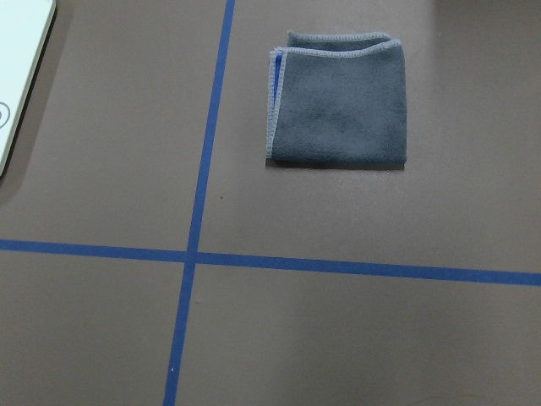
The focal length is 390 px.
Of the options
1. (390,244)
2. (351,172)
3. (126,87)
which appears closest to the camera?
(390,244)

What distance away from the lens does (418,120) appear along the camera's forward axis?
360mm

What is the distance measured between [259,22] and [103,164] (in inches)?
8.57

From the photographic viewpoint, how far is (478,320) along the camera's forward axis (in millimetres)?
306

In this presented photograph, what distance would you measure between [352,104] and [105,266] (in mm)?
270

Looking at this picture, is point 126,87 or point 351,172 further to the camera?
point 126,87

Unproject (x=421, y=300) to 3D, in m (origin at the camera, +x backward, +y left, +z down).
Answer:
(-0.315, -0.121, 0.080)

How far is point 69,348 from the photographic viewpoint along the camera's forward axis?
33.6 centimetres

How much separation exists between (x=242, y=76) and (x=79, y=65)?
18.3 centimetres

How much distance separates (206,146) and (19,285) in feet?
0.702

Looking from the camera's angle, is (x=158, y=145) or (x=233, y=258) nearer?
(x=233, y=258)

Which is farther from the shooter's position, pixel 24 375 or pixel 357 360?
pixel 24 375

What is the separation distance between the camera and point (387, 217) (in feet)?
1.106

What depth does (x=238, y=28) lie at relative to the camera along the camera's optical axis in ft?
1.359

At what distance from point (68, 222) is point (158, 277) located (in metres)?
0.108

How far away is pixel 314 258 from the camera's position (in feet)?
1.098

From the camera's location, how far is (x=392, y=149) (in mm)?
342

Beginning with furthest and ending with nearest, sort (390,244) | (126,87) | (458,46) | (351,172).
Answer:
(126,87) → (458,46) → (351,172) → (390,244)

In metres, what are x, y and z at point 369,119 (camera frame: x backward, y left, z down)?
(-0.353, -0.089, -0.074)

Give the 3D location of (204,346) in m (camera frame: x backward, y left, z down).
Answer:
(-0.324, 0.055, 0.120)

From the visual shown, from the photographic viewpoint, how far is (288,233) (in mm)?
343

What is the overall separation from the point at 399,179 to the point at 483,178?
0.231 feet

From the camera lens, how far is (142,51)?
0.421 metres
